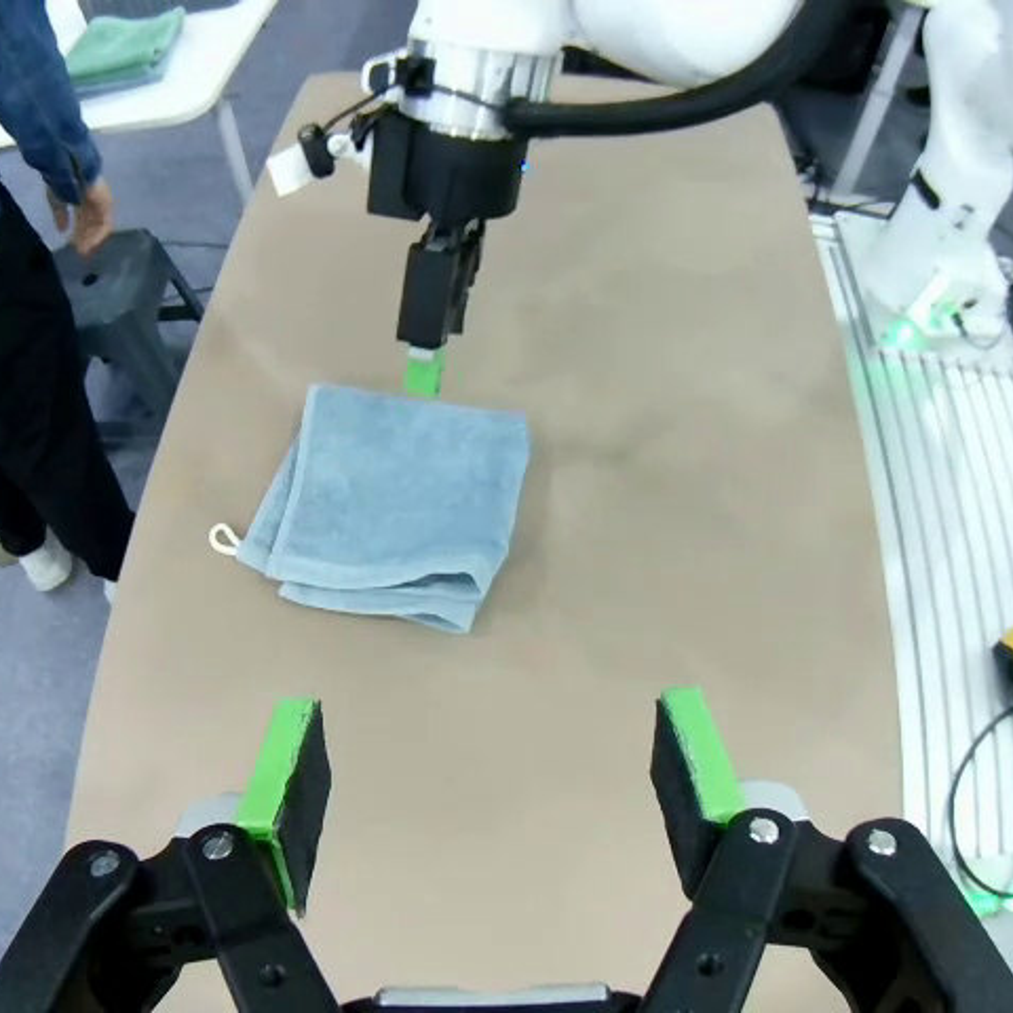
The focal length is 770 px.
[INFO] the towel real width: 19.5 cm
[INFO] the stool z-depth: 131.9 cm
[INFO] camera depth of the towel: 57.6 cm
